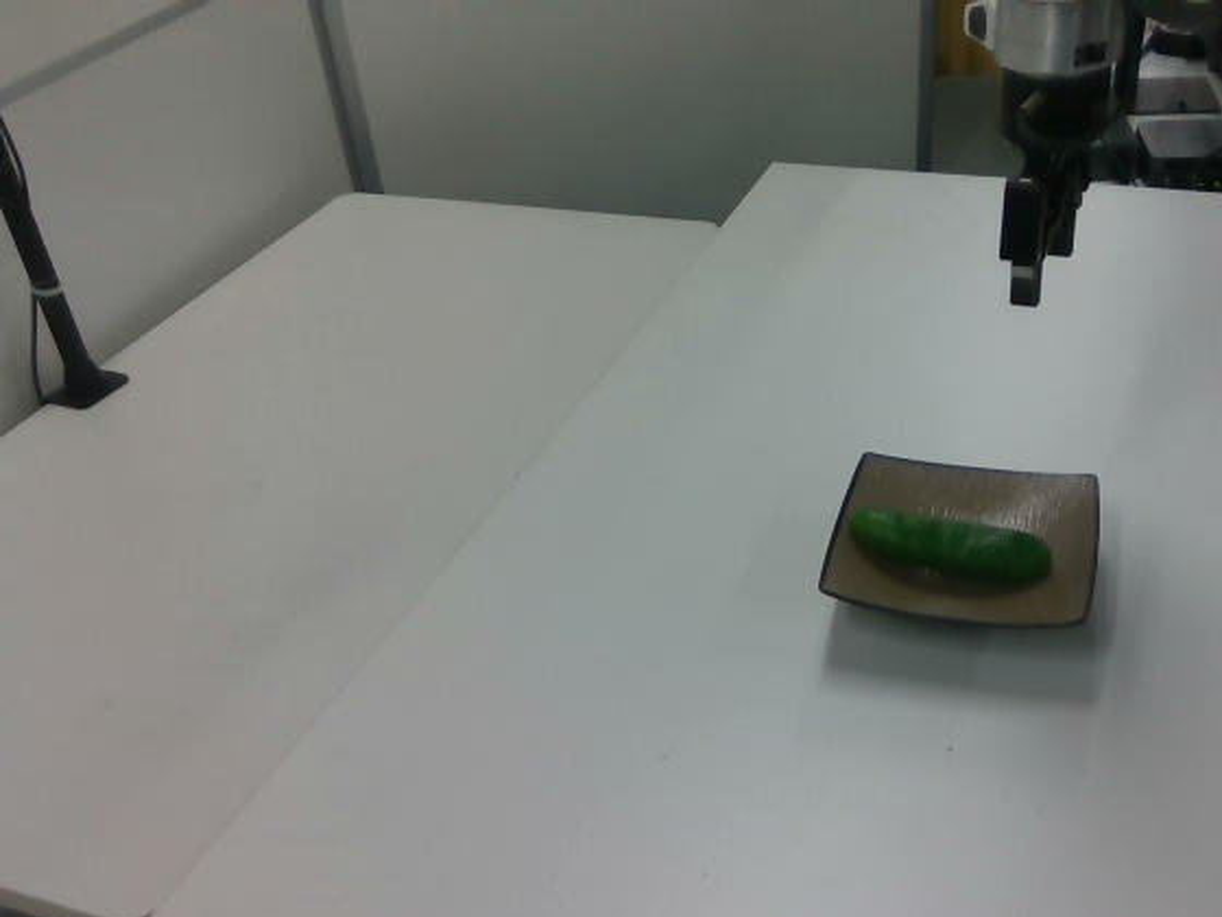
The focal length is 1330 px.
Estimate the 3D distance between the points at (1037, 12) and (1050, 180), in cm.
11.9
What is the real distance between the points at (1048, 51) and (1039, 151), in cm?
7.2
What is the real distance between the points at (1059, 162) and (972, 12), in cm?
13.0
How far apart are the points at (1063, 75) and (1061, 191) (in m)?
0.085
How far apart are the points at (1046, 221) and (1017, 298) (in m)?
0.059
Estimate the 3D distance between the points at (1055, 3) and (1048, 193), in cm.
13.2
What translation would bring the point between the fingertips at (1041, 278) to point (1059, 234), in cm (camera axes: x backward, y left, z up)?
-2.0, -1.9, 3.8
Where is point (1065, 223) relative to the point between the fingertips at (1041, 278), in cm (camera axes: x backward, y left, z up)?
-1.2, -2.2, 4.5
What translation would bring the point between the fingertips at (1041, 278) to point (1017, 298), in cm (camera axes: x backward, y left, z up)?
4.4, 2.9, -2.3
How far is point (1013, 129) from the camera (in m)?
0.951
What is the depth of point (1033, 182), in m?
0.940
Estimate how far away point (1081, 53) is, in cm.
89.7
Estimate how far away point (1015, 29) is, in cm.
90.4
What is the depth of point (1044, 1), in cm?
88.2
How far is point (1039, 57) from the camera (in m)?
0.903
